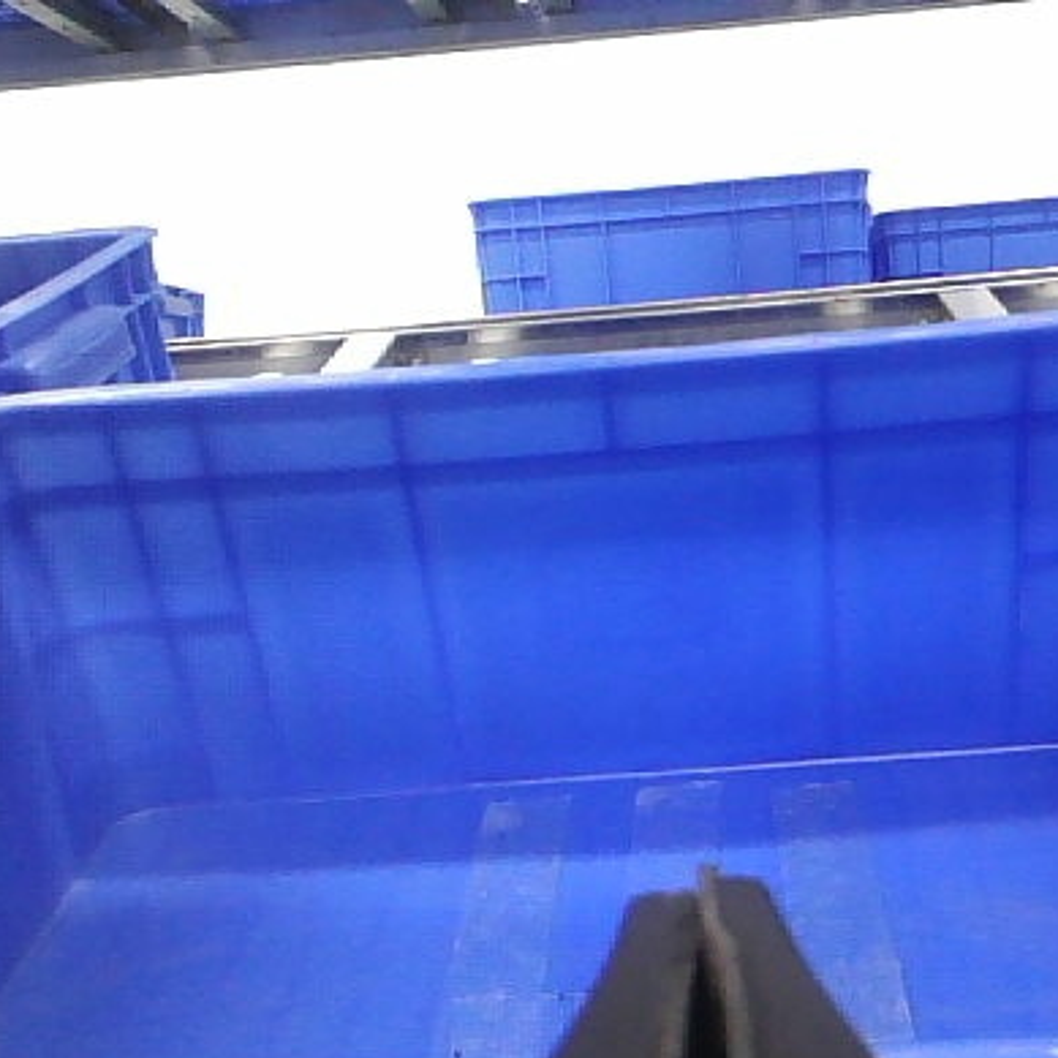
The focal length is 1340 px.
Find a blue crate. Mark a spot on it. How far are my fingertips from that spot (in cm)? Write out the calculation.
Where the fingertips would meet: pixel (708, 989), depth ≈ 11.7 cm
Blue crate: pixel (765, 232), depth ≈ 148.2 cm
Ahead = object depth − fingertip depth = 148.2 − 11.7 = 136.5 cm
Right of the fingertips ≈ 9.8 cm
Down from the fingertips ≈ -46.2 cm
Total distance = √(ahead² + right² + down²) = √(136.5² + 9.8² + (-46.2)²) = 144.4 cm
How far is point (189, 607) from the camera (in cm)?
46.7
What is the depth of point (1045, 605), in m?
0.468
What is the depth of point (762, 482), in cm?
44.6
